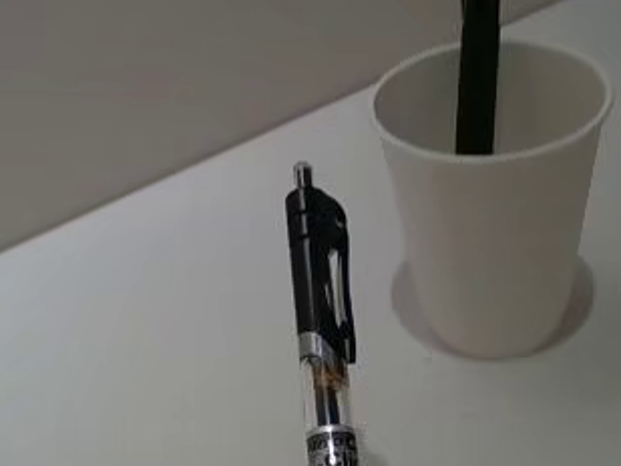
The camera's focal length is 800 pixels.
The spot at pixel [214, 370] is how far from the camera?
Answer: 0.333 m
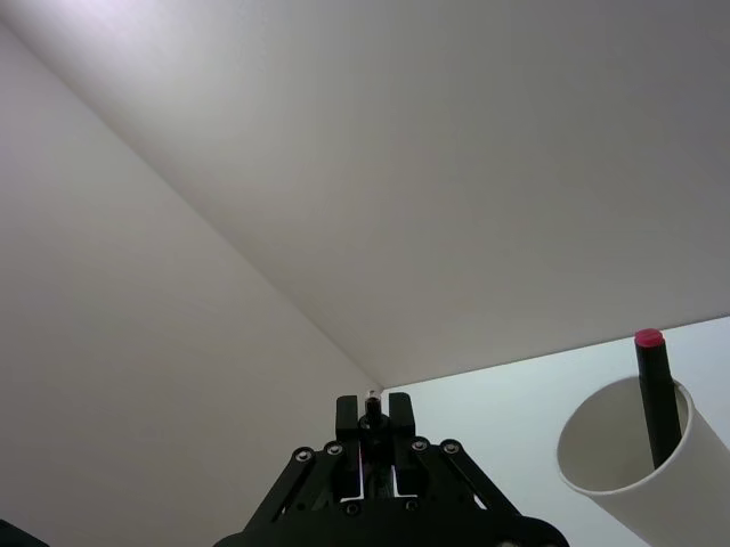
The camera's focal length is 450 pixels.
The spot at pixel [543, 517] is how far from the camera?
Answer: 0.405 m
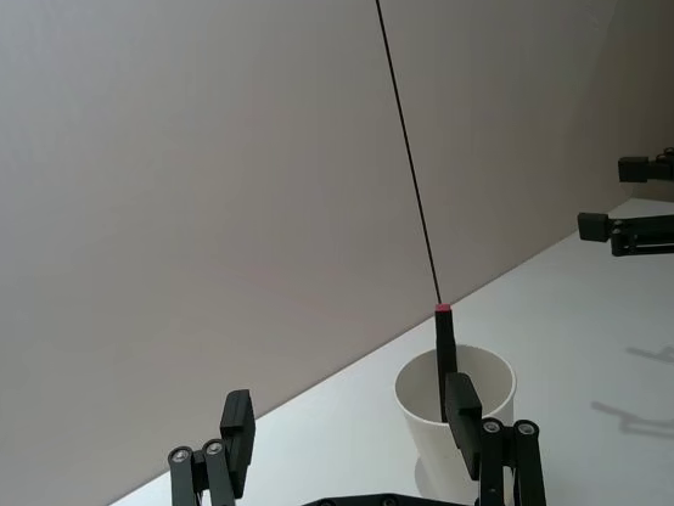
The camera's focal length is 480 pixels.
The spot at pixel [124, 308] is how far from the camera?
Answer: 0.408 m
